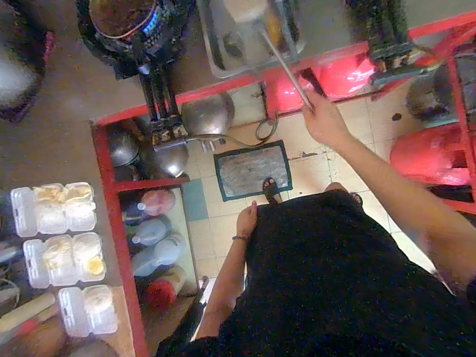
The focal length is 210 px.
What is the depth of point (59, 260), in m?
0.76
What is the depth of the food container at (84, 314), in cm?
79.0
